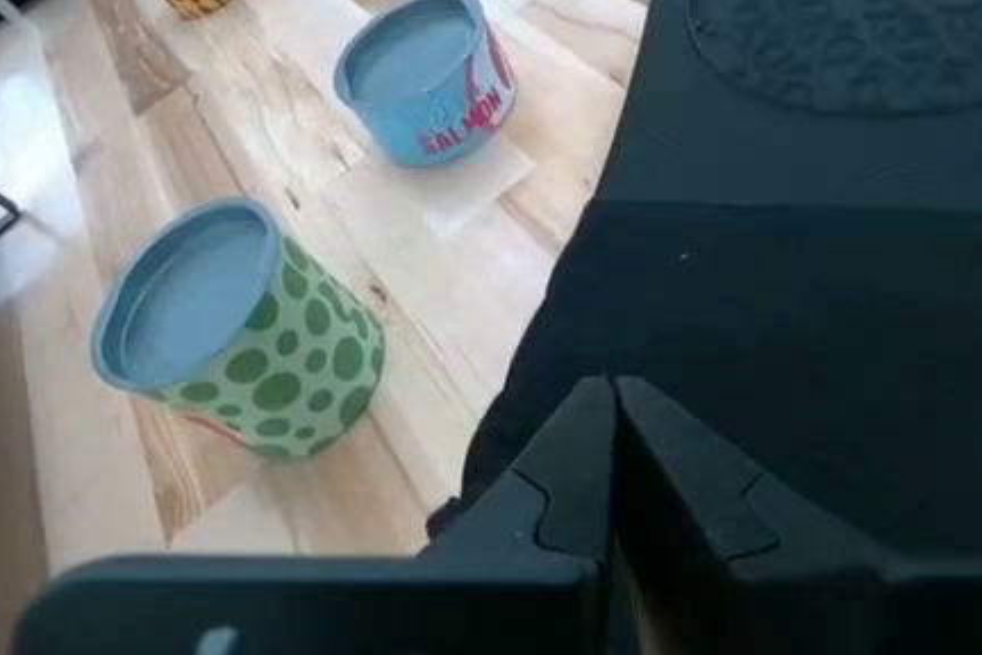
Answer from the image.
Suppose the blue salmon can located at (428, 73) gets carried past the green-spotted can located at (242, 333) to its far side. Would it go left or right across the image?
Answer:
left
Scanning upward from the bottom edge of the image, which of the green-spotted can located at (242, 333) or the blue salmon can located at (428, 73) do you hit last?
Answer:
the blue salmon can
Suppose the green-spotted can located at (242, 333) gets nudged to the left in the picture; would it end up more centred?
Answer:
no
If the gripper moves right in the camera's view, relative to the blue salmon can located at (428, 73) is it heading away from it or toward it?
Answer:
away from it
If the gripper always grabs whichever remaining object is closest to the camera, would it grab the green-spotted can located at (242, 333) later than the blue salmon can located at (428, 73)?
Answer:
no
